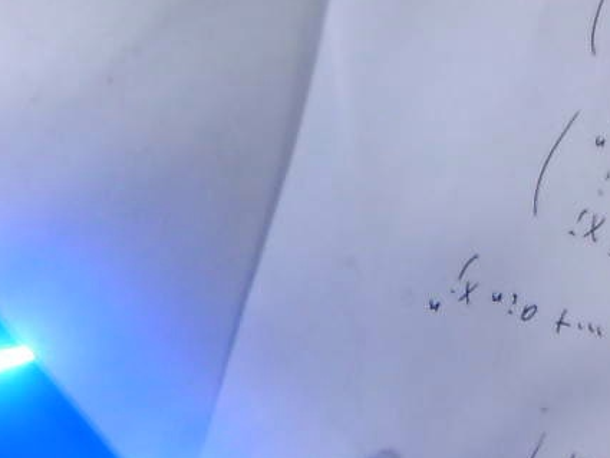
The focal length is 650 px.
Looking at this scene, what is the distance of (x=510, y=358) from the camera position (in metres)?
0.14

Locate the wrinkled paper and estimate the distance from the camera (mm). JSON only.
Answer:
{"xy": [501, 210], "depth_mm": 144}

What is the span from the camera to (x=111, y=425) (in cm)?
15.7

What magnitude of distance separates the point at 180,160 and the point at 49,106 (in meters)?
0.04

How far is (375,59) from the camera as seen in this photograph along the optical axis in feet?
0.48

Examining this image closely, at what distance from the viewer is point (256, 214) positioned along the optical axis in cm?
15.1

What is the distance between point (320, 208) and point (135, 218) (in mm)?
44

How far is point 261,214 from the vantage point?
0.15 meters

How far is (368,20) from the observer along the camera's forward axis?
0.480 feet

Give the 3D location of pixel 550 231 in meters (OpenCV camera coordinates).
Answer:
(0.053, 0.001, 0.143)

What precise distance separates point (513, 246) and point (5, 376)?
0.410 ft

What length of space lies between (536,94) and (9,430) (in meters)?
0.15

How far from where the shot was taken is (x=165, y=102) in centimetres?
15.3

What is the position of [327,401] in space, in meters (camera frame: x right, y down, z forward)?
(0.005, 0.040, 0.151)

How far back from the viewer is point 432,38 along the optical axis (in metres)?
0.14
